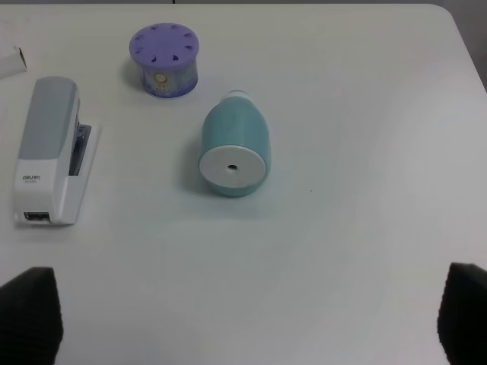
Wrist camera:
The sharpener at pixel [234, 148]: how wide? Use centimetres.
6.2cm
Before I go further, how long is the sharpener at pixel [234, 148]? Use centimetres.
10.1cm
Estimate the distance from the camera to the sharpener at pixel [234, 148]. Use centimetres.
38.9cm
